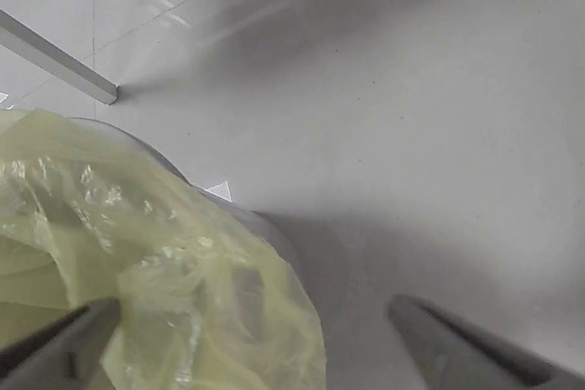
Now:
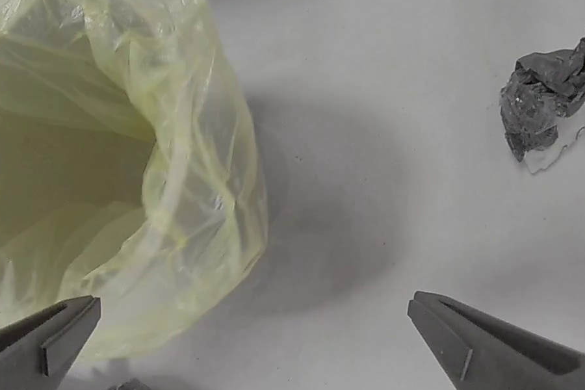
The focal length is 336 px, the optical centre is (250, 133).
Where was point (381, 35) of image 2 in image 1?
[448, 126]
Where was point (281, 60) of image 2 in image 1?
[332, 162]
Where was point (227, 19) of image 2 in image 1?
[266, 112]
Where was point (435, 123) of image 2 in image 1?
[515, 231]
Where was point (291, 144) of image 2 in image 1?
[346, 265]
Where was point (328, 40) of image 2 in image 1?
[386, 136]
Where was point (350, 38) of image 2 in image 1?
[412, 132]
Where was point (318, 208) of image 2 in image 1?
[379, 340]
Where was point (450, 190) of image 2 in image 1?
[532, 309]
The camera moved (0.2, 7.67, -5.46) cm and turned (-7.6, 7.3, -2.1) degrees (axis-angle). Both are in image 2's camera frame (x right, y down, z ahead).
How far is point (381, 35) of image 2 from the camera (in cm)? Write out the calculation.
In image 1: (448, 126)
Lens distortion: too large to triangulate
Depth by eye: about 39.2 cm
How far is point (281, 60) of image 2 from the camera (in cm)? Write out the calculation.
In image 1: (332, 162)
Lens distortion: small
Corrected for the turn = (332, 162) rotated by (7.6, -7.3, 2.1) degrees = (287, 119)
Shift in y = 119 - 60 = 59 px
Pixels from centre = 119 - 133 = -14 px
Depth = (focal length * move down - pixels from centre * move ahead) / shift = (336 * 7.67 - (-14) * (-5.46)) / 59 = (2577.12 - 76.44) / 59 = 2500.68 / 59 = 42.4 cm
